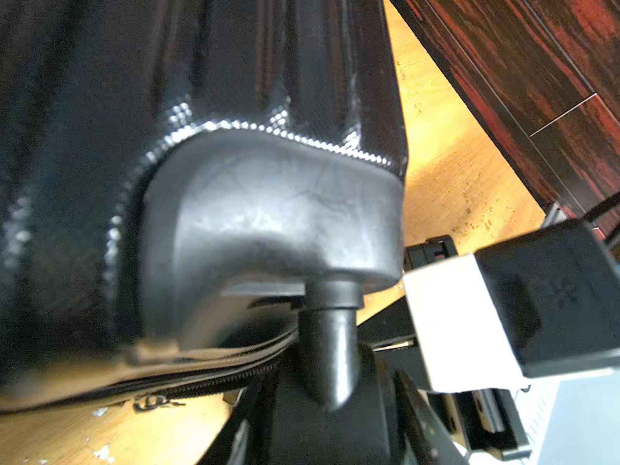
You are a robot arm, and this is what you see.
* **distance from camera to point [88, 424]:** 183 mm
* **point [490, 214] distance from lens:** 448 mm
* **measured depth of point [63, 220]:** 47 mm
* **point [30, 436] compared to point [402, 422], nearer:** point [402, 422]
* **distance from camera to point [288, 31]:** 60 mm
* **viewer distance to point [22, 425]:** 172 mm
